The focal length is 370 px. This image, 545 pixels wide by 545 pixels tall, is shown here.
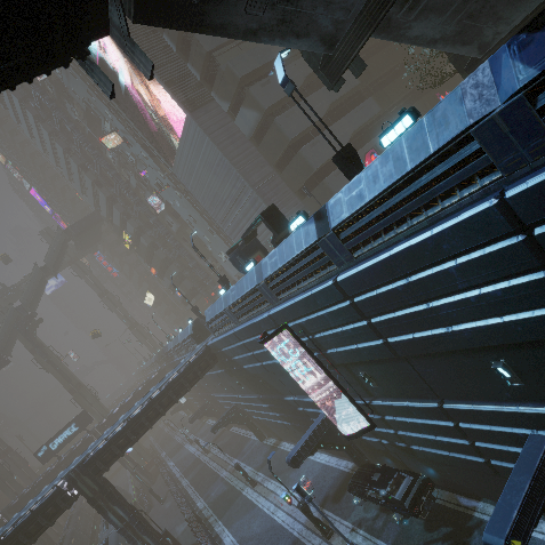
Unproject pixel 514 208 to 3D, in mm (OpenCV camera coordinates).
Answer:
(4721, -1207, 7490)

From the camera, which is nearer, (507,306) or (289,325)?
(507,306)

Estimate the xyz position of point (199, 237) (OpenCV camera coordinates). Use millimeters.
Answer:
(-9672, -4442, 48318)

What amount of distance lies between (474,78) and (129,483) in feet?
247

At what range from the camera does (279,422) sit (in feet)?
96.9

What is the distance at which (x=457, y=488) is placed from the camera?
53.6 feet

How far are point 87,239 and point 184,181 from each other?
37.7m

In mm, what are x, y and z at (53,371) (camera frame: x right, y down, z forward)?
(-36266, 16518, 57710)

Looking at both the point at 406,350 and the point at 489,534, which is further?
the point at 406,350

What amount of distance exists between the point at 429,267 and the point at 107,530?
40.7 metres

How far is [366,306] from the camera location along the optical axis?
12.4 m

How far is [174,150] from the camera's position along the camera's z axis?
4016 centimetres

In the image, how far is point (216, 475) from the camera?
122 feet

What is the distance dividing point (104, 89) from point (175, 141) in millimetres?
33168

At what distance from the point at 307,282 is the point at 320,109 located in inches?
873

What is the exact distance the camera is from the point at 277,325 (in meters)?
18.2

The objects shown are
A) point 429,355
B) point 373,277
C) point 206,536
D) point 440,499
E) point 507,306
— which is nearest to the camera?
point 507,306

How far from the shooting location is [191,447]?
173 ft

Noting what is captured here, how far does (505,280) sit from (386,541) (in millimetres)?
15089

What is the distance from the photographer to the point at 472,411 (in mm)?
12016

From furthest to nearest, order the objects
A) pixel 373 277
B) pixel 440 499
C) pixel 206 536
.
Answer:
pixel 206 536
pixel 440 499
pixel 373 277

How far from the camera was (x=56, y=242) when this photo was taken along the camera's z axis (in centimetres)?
5925
